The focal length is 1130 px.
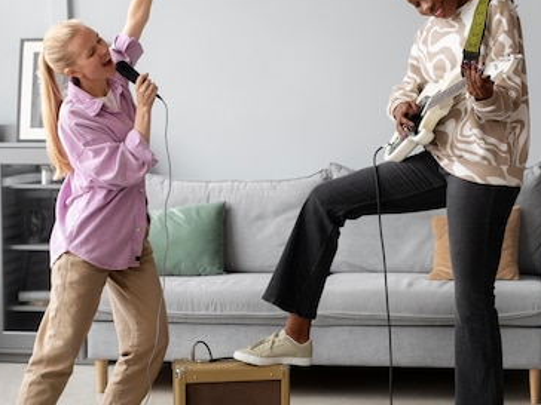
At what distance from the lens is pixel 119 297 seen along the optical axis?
141 inches

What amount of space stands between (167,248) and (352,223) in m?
0.92

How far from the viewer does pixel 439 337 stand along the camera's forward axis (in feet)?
14.4

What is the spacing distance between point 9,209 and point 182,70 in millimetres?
1036

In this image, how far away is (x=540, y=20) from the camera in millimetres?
5034

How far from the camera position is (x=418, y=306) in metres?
4.38

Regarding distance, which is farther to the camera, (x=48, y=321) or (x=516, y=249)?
(x=516, y=249)

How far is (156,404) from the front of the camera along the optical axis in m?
4.40

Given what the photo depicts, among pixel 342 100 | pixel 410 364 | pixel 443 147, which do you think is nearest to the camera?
pixel 443 147

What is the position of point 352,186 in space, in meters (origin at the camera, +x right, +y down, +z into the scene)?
(0.25, -0.05, 3.40)

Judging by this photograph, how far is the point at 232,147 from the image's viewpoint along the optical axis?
17.7 feet

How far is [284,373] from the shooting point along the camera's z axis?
11.5ft

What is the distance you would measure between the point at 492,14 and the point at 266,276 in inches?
74.5

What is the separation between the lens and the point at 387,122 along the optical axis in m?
5.24

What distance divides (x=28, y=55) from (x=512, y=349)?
2706mm

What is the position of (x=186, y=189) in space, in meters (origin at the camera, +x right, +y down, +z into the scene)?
(-0.38, -0.06, 5.17)

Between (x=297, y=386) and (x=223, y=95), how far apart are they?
149 cm

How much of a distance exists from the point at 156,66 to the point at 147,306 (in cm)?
216

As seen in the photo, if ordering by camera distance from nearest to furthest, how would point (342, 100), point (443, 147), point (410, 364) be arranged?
point (443, 147) < point (410, 364) < point (342, 100)

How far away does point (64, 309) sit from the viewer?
3.41 metres

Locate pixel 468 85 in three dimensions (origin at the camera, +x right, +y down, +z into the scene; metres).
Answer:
(0.54, -0.32, 3.09)

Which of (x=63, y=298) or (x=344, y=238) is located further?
(x=344, y=238)
